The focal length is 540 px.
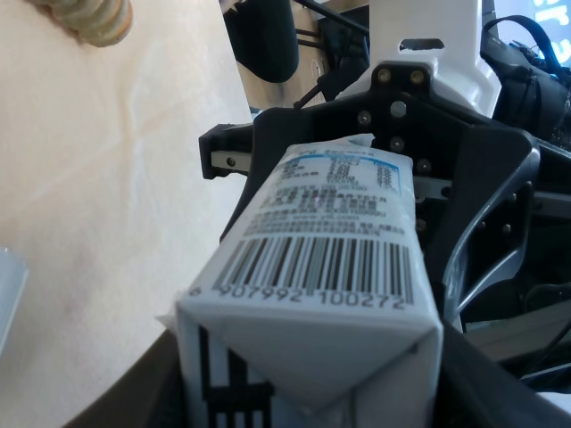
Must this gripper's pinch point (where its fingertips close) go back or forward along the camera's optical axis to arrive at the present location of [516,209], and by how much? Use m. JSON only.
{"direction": "forward", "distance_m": 0.049}

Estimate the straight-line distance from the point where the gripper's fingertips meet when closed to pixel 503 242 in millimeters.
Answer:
86

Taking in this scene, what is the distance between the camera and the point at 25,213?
1.065 feet

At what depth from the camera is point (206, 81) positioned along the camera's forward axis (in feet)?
2.058

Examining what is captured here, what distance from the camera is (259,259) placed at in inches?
3.50

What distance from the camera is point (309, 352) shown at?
78 mm

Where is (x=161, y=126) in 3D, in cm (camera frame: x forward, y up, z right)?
(50.4, 8.2, -11.7)

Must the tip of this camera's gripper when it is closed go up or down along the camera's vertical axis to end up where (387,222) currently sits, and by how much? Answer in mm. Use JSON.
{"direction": "up", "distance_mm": 27}

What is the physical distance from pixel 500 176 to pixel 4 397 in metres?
0.271

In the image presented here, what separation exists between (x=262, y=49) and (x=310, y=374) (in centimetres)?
138.9

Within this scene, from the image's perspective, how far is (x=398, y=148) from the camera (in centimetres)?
18.5

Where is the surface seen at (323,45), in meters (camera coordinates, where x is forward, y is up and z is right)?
(3.470, 1.077, 0.223)

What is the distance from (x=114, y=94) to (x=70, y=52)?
5.2 centimetres

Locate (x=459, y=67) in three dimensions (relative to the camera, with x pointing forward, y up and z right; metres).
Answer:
(0.211, 0.057, 0.066)

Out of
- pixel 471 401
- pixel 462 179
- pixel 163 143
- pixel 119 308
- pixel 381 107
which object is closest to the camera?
pixel 471 401

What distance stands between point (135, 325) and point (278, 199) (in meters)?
0.335

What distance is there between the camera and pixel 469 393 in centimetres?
7.8

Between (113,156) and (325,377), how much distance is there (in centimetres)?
37.6

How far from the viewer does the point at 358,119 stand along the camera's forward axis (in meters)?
0.186

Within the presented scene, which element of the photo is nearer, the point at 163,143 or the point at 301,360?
the point at 301,360

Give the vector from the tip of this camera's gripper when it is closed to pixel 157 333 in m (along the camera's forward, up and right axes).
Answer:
(0.322, -0.067, -0.109)

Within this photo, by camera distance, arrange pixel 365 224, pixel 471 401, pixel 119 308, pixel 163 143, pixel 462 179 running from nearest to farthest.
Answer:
pixel 471 401, pixel 365 224, pixel 462 179, pixel 119 308, pixel 163 143

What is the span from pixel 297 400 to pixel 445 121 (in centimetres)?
12.0

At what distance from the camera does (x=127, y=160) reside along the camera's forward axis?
0.439 meters

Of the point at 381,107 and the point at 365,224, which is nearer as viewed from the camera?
the point at 365,224

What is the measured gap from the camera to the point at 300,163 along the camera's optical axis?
12.6cm

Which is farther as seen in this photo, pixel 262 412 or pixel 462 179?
pixel 462 179
